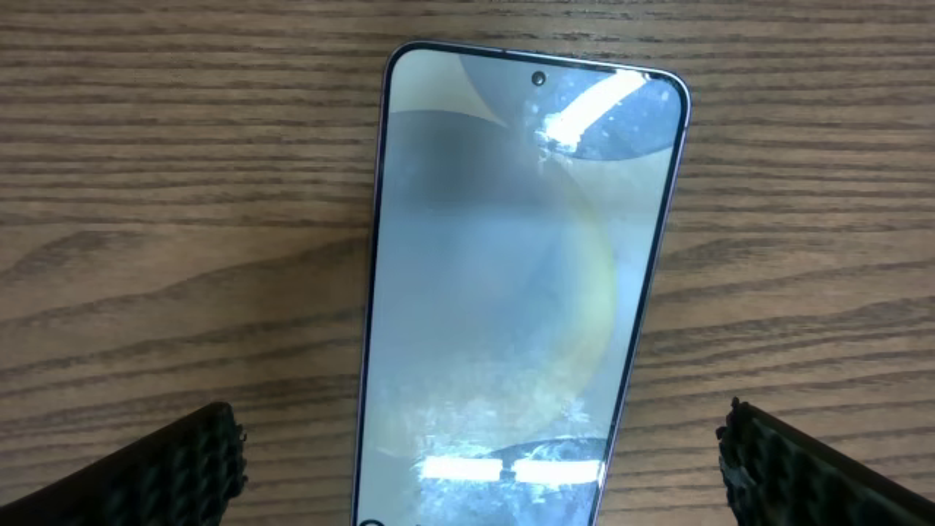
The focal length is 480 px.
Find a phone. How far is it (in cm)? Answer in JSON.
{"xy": [531, 138], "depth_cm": 11.8}
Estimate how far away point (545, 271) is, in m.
0.127
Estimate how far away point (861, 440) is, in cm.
14.7
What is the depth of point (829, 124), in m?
0.124
